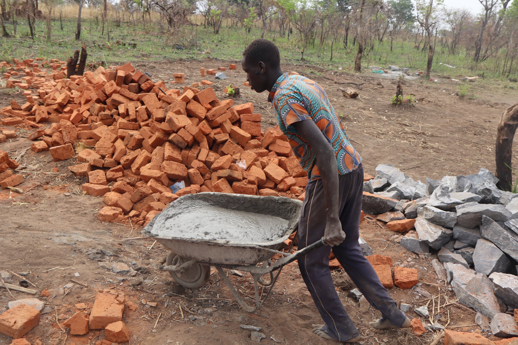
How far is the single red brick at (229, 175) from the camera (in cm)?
434.0
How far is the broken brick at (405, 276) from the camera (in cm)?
304.3
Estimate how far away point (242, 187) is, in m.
4.312
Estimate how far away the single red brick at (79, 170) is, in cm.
461.3
